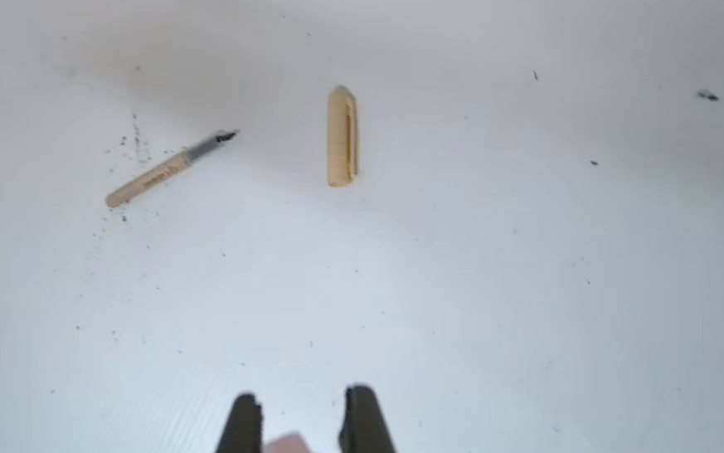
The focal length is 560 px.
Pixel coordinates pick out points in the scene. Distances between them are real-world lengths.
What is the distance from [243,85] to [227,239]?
10.6cm

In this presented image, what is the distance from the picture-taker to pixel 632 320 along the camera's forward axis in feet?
0.934

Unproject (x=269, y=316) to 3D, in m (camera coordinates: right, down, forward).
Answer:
(-0.058, 0.049, 0.357)

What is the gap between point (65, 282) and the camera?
0.432 meters

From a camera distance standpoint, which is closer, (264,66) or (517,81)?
(517,81)

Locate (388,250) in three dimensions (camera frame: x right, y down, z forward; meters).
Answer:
(0.014, 0.010, 0.334)

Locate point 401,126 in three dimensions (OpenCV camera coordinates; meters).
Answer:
(0.024, -0.059, 0.342)

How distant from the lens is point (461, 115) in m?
0.329

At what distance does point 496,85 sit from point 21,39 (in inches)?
19.21

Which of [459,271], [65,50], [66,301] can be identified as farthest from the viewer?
[65,50]

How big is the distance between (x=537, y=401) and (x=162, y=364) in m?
0.232

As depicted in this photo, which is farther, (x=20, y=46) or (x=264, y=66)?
(x=20, y=46)

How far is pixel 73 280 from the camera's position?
42.9cm

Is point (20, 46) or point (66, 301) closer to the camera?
point (66, 301)

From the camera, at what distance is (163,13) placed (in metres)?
0.444

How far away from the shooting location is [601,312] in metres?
0.290

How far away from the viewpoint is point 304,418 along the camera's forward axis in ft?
1.111

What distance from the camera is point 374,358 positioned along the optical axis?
0.328 m

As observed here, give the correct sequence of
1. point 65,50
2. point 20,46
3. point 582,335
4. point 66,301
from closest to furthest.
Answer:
point 582,335 → point 66,301 → point 65,50 → point 20,46

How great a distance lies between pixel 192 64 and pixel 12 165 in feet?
0.702

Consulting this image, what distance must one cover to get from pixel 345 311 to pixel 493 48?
16.8cm

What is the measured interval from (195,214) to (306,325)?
11.4 cm

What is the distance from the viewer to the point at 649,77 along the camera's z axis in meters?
0.294
